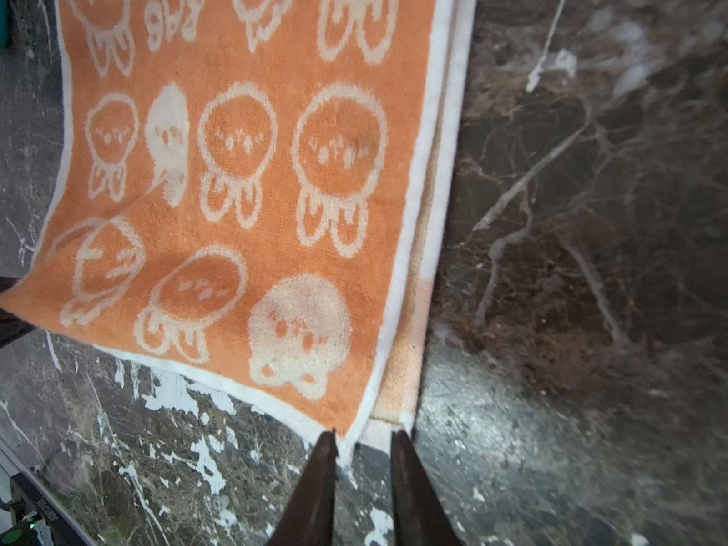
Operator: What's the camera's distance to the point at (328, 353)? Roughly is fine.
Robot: 14 centimeters
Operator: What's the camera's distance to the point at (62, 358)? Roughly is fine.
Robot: 30 centimeters
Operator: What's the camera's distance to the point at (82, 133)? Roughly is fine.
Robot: 21 centimeters
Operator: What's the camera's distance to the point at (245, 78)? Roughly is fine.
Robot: 15 centimeters
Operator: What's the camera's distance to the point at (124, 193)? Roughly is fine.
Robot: 19 centimeters
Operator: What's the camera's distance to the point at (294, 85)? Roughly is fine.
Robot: 14 centimeters
